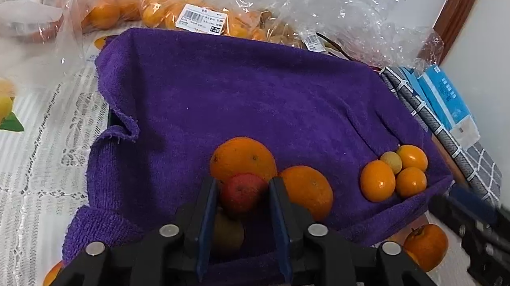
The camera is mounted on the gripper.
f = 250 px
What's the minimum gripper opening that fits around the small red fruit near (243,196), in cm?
around 2.2 cm
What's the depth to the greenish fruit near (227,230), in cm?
around 11.5 cm
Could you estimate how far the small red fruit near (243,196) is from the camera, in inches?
around 4.4 in
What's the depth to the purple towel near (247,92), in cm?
around 23.8 cm
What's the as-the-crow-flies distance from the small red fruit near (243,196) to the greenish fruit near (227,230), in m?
around 0.021 m
